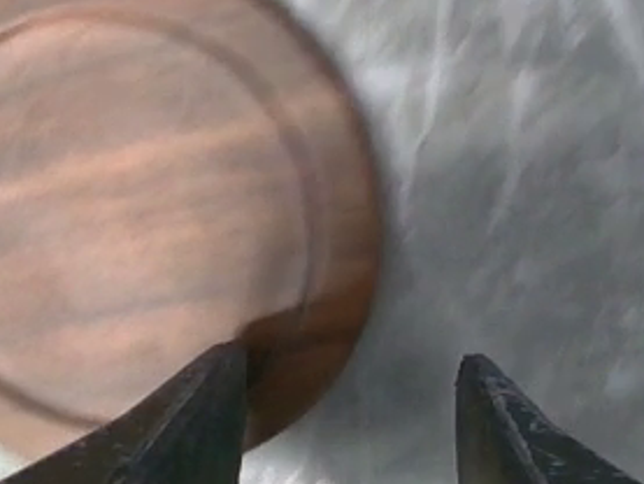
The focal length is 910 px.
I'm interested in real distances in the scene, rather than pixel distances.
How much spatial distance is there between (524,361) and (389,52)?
5.7cm

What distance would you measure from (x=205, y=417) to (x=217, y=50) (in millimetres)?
64

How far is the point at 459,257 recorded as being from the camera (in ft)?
0.505

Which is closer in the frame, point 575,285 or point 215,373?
point 215,373

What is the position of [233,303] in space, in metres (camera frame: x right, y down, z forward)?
(-0.015, 0.011, 0.156)

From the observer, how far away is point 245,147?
154 millimetres

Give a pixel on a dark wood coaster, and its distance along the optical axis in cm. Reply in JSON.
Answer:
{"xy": [115, 196], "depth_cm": 15.8}

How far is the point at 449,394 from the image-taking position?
0.519 feet

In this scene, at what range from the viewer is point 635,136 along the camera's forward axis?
0.147 metres

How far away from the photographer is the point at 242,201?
15.5 centimetres

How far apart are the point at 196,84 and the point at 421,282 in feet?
0.165

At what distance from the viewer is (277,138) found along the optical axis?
0.501 feet

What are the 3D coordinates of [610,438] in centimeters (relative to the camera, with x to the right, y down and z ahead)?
(5.1, 3.5, 15.6)

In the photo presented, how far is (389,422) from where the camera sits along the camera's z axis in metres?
0.160

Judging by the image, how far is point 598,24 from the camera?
145 millimetres

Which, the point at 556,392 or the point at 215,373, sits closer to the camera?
the point at 215,373

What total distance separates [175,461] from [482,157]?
2.97 inches
